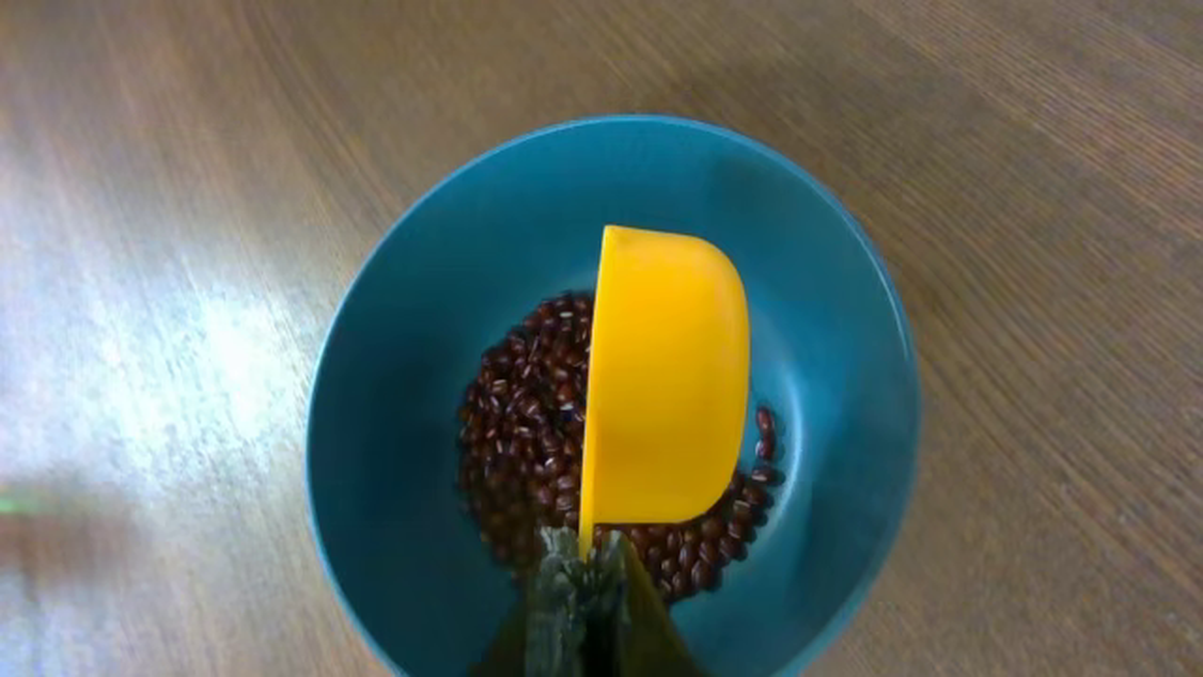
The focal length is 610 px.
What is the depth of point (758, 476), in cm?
19.8
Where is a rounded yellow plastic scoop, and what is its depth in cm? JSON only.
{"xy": [670, 307], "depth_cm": 10.8}
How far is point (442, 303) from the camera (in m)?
0.215
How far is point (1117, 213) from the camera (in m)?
0.232
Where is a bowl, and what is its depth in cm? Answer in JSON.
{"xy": [495, 243], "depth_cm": 22.0}
